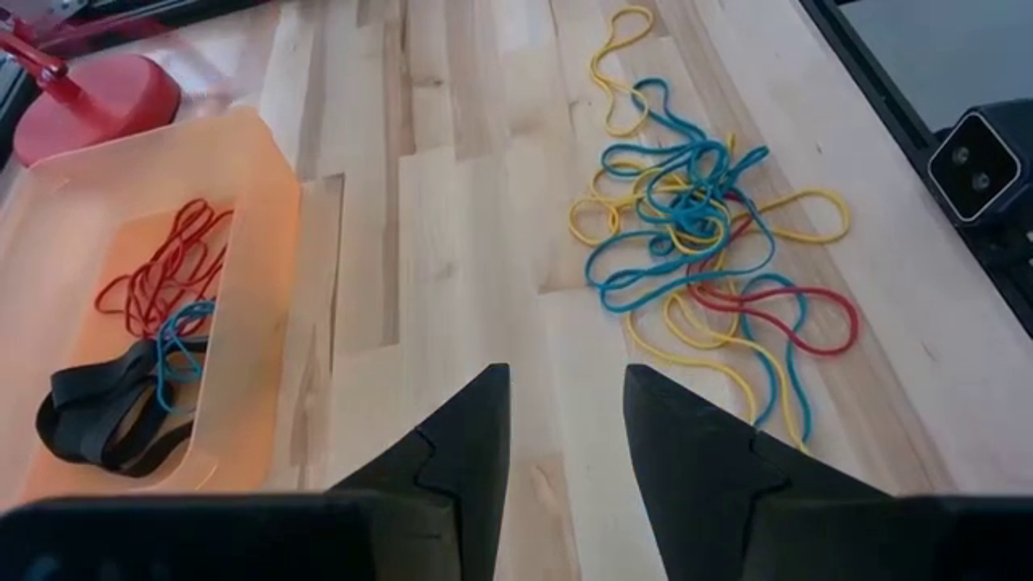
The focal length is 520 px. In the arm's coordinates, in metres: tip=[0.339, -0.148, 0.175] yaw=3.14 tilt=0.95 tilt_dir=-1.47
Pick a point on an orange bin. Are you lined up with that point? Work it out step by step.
Orange bin: at (113, 188)
Spot straight below the gripper: (594, 529)
Gap right in the picture ≈ -0.345 m
Gap up in the picture ≈ 0.244 m
Picture right, in the arm's axes = (cos(yaw), sin(yaw)) = (cos(3.14), sin(3.14)) = (-1.000, 0.002)
Picture up, in the arm's axes = (-sin(yaw), cos(yaw)) = (-0.002, -1.000)
Move = gap right × picture right + gap up × picture up = -0.345 × (-1.000, 0.002) + 0.244 × (-0.002, -1.000) = (0.345, -0.245) m
Goal = tip + move = (0.339, -0.148) + (0.345, -0.245) = (0.684, -0.393) m
Length of the move = √(0.345² + (-0.245)²) = 0.423 m
Lined up (within 0.02 m)? 0.423 ≥ 0.02, so no
